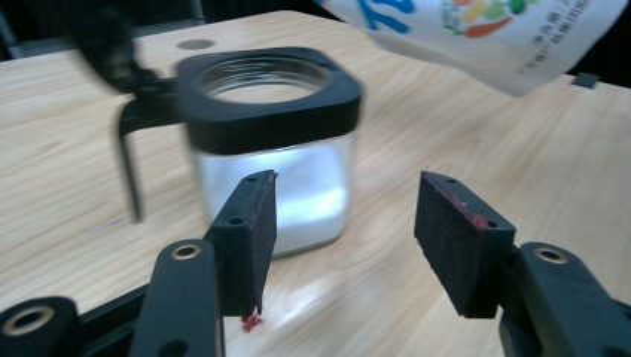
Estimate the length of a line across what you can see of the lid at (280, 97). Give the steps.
Actual span ≈ 6.9 cm
Endpoints: (178, 108), (360, 90)
Span in the image = √((360 - 178)² + (108 - 90)²) = 183 px
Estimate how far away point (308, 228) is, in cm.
15.6
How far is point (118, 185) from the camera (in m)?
0.206
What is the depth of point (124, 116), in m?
0.126
